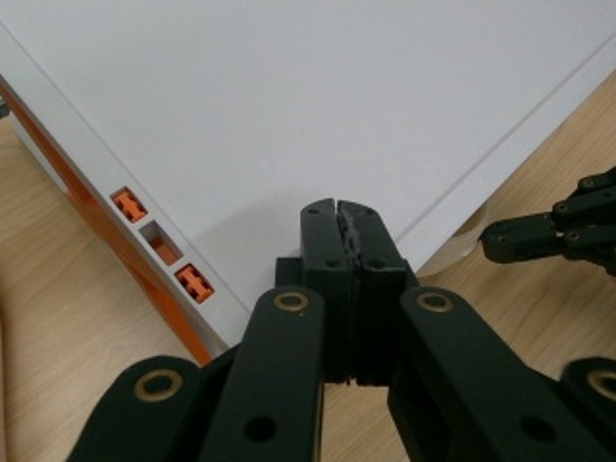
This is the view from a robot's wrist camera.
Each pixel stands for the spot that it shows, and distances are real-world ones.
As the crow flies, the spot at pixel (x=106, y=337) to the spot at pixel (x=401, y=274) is 0.225 metres.
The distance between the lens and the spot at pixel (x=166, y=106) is 0.117 metres.
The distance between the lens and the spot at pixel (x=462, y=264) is 0.317 metres.
